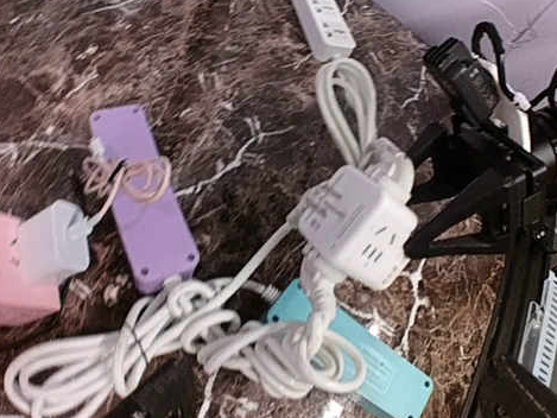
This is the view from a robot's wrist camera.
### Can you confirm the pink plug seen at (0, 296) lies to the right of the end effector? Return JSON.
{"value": false}

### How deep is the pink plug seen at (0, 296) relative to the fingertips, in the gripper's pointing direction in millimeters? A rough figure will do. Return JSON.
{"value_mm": 63}

